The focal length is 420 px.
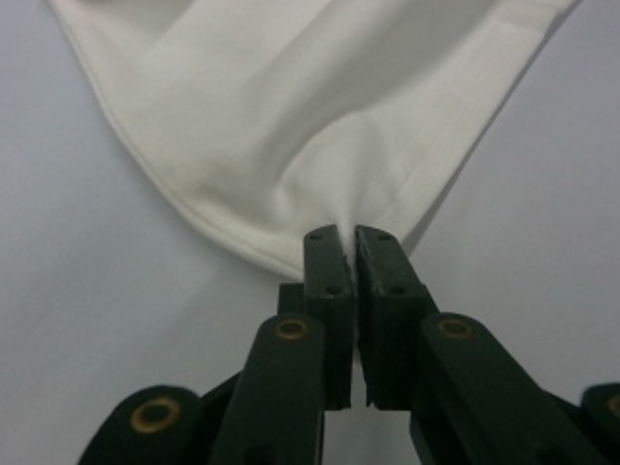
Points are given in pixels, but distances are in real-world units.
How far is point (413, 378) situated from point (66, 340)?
10.2 centimetres

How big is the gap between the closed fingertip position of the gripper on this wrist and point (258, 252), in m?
0.024

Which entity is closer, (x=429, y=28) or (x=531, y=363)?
(x=531, y=363)

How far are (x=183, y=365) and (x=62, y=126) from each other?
0.307ft

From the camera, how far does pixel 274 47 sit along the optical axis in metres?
0.150

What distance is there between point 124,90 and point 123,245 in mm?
54

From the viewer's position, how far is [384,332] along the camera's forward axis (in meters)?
0.077

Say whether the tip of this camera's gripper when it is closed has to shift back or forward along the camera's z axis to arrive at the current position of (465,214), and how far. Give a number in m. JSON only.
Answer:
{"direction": "forward", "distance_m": 0.021}

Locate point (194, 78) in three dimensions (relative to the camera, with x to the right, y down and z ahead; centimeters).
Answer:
(-4.0, -5.3, 14.5)

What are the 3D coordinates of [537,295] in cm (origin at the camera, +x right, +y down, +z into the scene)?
(7.0, 1.9, 12.8)

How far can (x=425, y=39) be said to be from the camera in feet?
0.499

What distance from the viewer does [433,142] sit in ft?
0.432

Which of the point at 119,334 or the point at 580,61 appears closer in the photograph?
the point at 119,334

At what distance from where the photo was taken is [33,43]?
15.8 cm

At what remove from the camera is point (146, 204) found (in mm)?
136

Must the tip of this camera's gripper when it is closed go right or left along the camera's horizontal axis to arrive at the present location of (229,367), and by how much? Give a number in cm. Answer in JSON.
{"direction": "left", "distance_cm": 3.3}

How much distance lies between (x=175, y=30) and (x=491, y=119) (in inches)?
4.58

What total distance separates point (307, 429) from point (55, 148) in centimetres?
13.8

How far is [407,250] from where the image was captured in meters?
0.124

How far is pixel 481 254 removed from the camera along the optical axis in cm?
13.1

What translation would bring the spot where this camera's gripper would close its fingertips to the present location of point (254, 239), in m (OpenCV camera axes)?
(-0.025, -0.006, 0.003)

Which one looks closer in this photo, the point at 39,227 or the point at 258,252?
the point at 258,252

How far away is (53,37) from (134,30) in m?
0.032

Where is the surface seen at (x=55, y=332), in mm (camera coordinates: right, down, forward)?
(-76, 30, 124)

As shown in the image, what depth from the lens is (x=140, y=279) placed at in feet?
0.425
